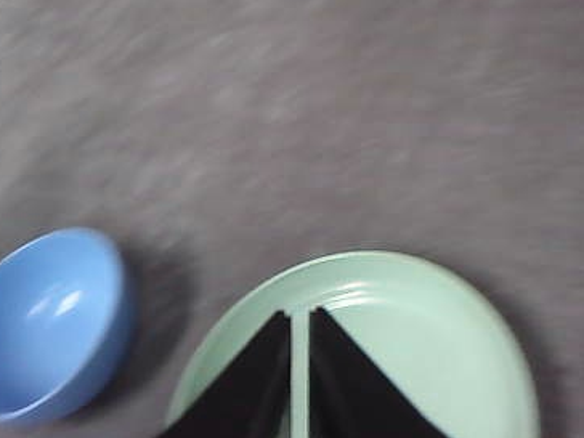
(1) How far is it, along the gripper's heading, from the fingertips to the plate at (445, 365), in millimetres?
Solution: 223 mm
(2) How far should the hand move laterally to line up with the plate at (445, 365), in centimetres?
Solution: Right: 8.0 cm
